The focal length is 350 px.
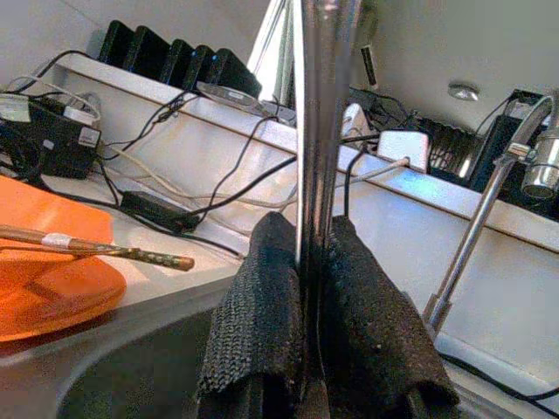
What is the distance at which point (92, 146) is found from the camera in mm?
693

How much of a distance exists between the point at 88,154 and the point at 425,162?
0.622m

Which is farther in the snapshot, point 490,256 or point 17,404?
point 490,256

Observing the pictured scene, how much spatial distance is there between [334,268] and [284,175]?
508 mm

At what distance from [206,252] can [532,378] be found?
1.622ft

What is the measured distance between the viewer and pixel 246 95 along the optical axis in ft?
1.858

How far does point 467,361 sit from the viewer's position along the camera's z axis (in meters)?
0.487

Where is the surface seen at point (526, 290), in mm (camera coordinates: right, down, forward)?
(335, 114, 473)

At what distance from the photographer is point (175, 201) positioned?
0.657m

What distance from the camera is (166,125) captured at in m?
0.693

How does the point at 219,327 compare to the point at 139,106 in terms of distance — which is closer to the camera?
the point at 219,327

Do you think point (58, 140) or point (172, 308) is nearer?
point (172, 308)

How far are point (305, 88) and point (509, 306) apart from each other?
544 mm

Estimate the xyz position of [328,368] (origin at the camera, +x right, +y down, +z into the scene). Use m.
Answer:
(0.009, 0.031, 0.067)

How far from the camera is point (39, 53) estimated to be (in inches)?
29.66

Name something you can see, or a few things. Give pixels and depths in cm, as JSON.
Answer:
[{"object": "polished metal shaft", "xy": [322, 104], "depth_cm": 6.4}]

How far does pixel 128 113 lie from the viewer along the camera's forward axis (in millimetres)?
734

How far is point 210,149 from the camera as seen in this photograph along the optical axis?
0.652 m
